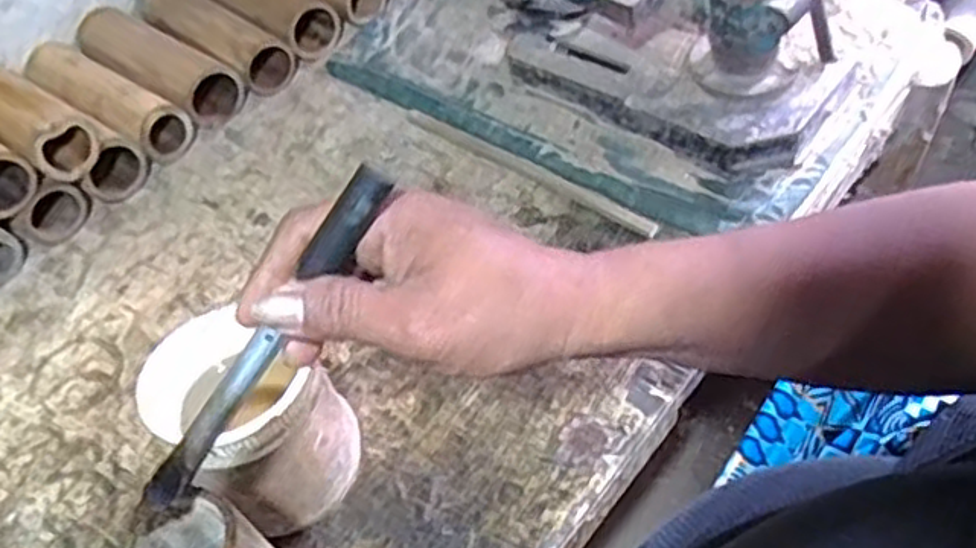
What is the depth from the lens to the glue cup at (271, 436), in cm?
57.0
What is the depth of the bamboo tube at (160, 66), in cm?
85.3
